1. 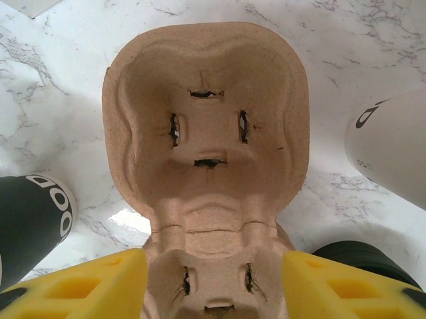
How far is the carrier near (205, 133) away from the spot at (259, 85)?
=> 4.8 centimeters
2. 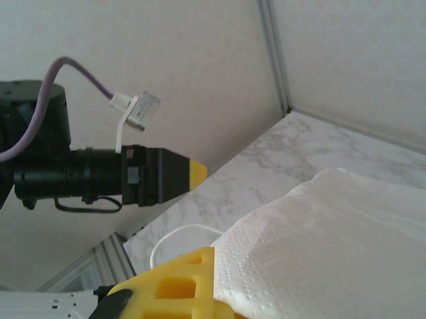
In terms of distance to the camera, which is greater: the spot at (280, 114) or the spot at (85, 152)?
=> the spot at (280, 114)
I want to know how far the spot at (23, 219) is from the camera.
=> 63.3 centimeters
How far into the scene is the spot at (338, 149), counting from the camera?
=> 72.4 centimeters
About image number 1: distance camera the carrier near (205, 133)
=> 17.6 centimeters
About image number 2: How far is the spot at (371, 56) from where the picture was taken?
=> 59.9 centimeters
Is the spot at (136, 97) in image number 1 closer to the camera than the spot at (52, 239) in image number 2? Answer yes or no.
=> yes
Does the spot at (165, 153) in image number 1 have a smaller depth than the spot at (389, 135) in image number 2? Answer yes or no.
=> yes
